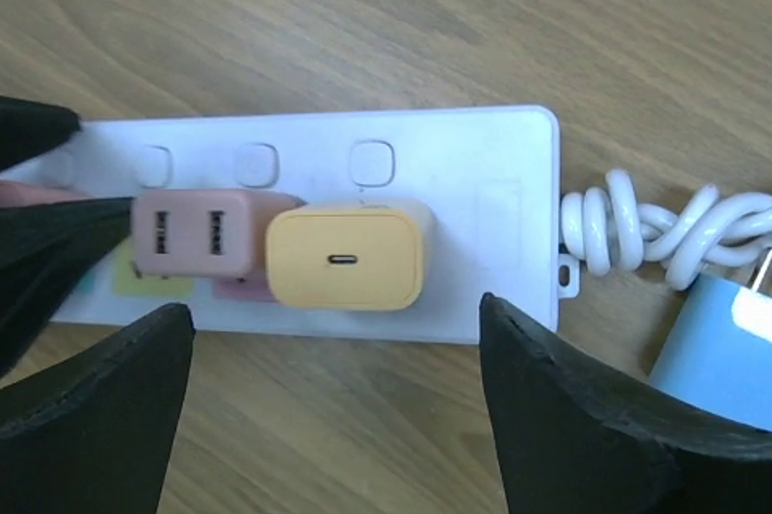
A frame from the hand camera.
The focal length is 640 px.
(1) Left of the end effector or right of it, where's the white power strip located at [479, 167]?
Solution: right
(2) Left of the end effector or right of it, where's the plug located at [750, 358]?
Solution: right
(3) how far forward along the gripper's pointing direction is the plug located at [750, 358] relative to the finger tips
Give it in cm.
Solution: roughly 1.6 cm
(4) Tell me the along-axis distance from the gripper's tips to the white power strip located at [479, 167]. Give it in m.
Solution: roughly 0.072 m
